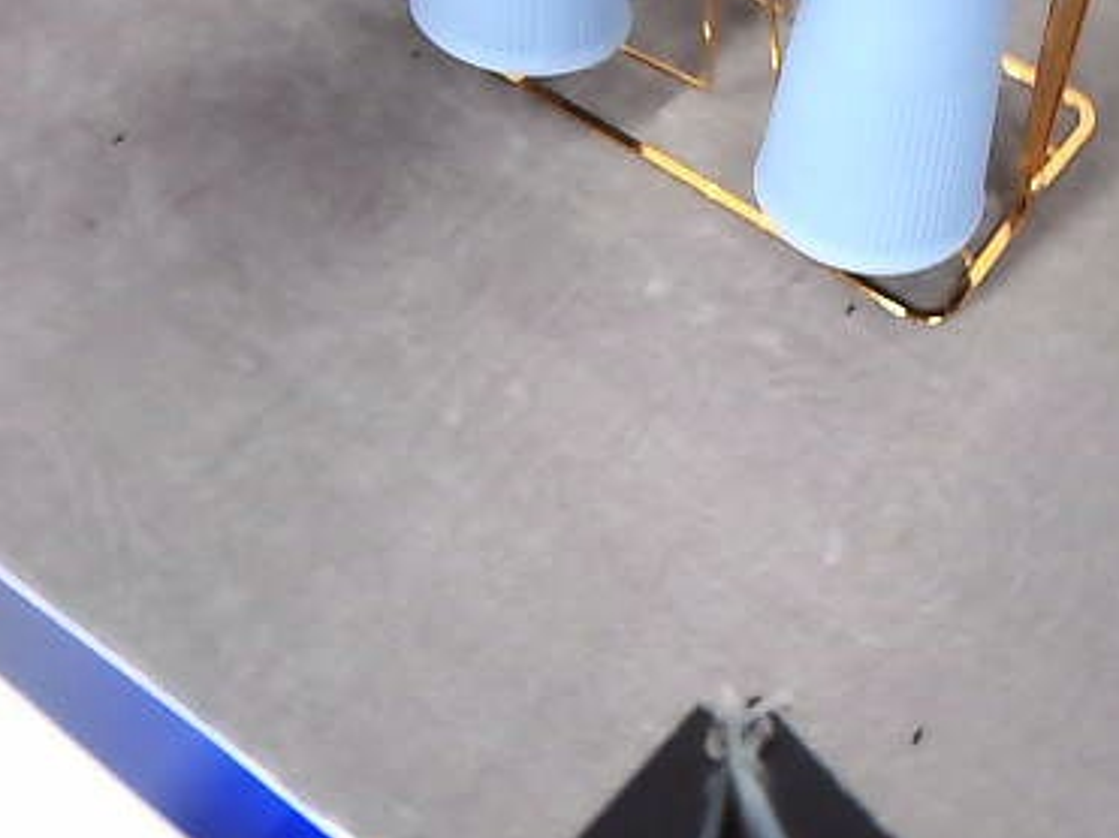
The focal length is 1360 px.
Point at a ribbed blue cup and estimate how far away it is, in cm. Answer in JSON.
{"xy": [873, 170], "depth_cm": 42.7}
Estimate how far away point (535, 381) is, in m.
0.495
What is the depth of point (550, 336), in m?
0.503
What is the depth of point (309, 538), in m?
0.467
